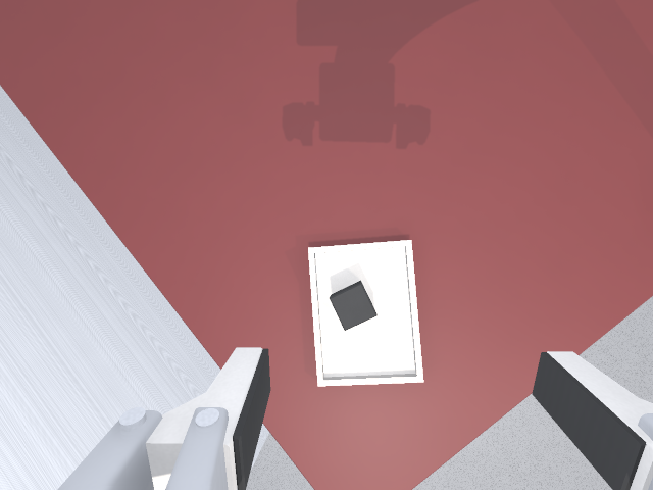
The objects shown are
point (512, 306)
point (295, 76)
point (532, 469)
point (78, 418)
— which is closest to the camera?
point (512, 306)

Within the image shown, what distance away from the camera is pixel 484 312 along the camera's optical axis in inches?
13.02

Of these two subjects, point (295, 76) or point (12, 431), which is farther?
point (12, 431)

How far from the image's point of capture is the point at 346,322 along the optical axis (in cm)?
30.5

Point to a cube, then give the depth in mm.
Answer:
(352, 305), 305 mm

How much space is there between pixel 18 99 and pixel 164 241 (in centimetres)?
26.2

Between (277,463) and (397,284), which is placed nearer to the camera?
(397,284)

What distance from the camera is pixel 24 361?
0.536 m

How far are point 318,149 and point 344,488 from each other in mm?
368

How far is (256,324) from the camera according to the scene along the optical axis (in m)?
0.352

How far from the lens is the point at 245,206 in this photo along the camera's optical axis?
358 mm

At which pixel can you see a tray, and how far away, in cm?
[378,338], 33.6 cm

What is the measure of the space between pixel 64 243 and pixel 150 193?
643mm

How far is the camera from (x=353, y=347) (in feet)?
1.110

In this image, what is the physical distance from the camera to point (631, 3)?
0.330 m

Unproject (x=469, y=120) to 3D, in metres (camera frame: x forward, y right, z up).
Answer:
(0.340, 0.155, 0.134)

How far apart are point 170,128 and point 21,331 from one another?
50.8 centimetres

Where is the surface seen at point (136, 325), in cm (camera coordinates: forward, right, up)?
(81.3, -49.1, -20.7)

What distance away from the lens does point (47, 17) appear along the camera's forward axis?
1.282 feet
